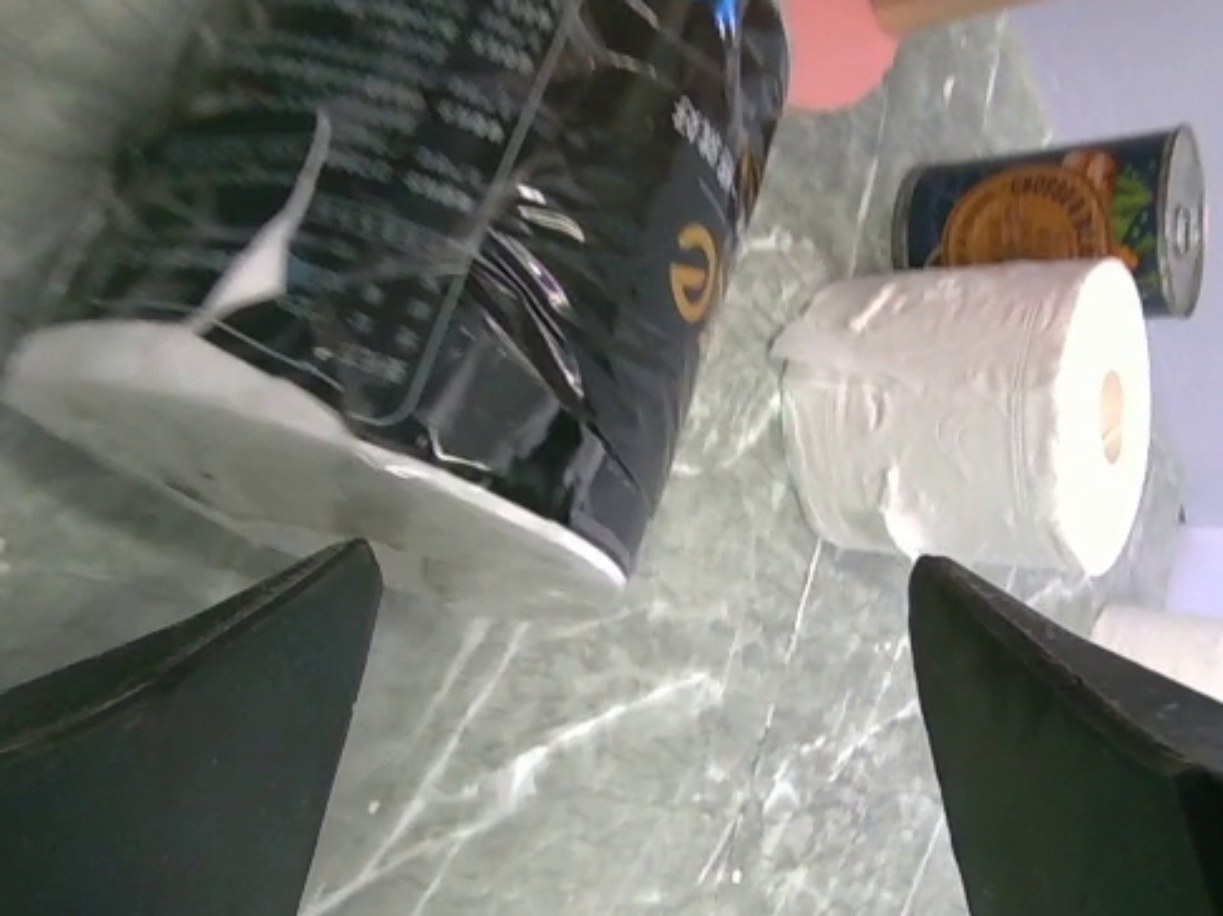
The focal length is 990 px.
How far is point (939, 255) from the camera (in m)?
0.410
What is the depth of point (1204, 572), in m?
0.922
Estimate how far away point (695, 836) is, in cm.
32.7
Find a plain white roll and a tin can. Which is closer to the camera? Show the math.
Plain white roll: at (967, 406), depth: about 31.5 cm
Tin can: at (1123, 200), depth: about 36.4 cm
Depths: 31.5 < 36.4
Closer: plain white roll
